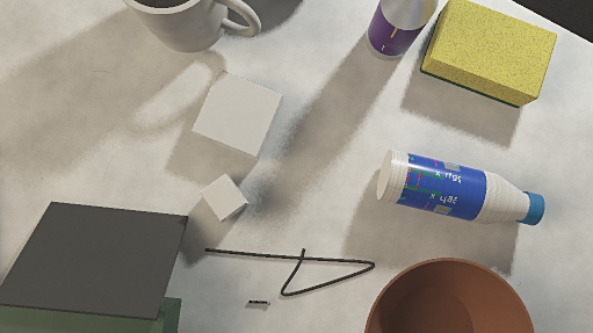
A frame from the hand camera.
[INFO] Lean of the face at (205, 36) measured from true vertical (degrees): 4
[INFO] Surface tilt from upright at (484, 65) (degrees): 90
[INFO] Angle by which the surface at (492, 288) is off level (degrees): 61
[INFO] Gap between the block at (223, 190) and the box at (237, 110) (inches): 1.0
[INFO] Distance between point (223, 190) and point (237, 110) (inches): 3.0
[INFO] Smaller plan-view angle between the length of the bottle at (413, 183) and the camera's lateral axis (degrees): 13
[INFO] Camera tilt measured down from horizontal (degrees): 83
